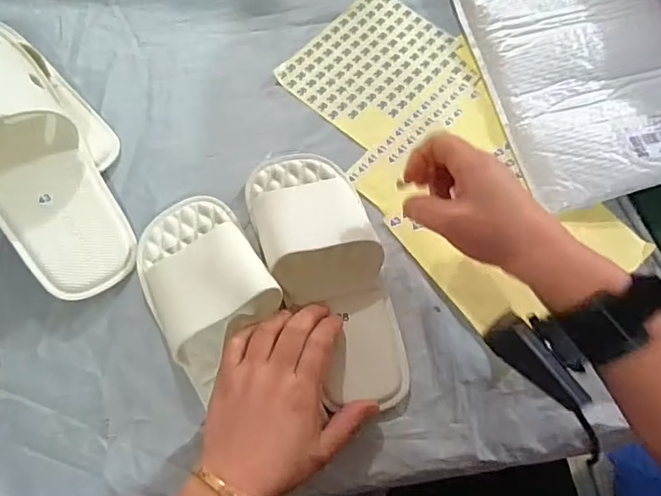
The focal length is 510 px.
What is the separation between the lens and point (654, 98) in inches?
20.24

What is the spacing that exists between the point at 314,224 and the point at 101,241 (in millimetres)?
189

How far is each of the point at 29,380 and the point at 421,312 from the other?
1.081 feet

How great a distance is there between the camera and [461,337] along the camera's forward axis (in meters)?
0.44

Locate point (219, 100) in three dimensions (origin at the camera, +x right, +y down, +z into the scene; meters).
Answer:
(-0.117, -0.152, 0.511)

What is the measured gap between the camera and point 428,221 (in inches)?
14.76

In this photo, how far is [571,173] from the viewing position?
1.603ft

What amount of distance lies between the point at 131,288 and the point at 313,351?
0.17 m

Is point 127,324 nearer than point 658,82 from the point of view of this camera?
Yes

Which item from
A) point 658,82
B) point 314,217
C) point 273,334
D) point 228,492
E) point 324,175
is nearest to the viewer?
point 228,492

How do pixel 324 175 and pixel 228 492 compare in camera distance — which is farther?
pixel 324 175

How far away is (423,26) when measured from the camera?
1.848ft

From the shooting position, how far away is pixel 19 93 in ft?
1.38

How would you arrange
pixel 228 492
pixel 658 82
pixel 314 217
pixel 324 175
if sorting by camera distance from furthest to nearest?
pixel 658 82 > pixel 324 175 > pixel 314 217 > pixel 228 492

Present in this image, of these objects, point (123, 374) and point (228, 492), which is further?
point (123, 374)

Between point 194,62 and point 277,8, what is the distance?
0.377 feet

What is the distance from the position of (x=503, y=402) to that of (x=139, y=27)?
0.51 m

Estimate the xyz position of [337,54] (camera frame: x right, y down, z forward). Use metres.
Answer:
(0.004, -0.204, 0.538)

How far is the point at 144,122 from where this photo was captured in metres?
0.49

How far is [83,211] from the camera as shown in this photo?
43.3 cm

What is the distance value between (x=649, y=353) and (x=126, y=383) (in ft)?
1.18

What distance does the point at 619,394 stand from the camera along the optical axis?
1.147 feet

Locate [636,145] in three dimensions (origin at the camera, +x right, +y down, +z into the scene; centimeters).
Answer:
(26.3, -9.1, 48.8)
